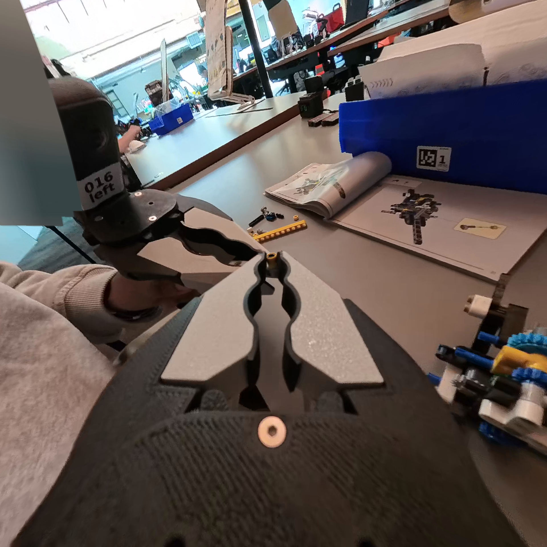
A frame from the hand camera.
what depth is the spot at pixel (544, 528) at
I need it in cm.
The camera is 10.4 cm from the spot at pixel (544, 528).
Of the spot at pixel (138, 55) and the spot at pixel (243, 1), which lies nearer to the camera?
The spot at pixel (243, 1) is closest.
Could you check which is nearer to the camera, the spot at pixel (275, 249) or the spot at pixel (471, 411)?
The closer one is the spot at pixel (471, 411).
